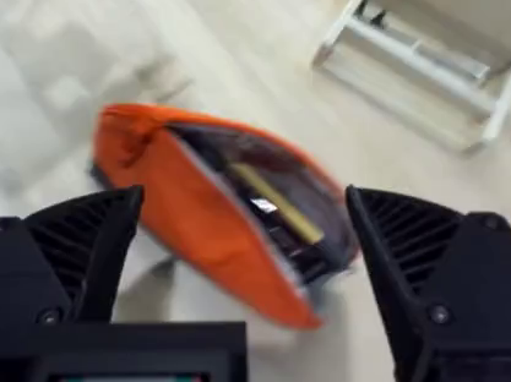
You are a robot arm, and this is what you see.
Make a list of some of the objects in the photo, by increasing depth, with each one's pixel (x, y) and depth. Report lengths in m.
- orange pencil case: [237, 202]; 0.313 m
- yellow stick: [311, 234]; 0.357 m

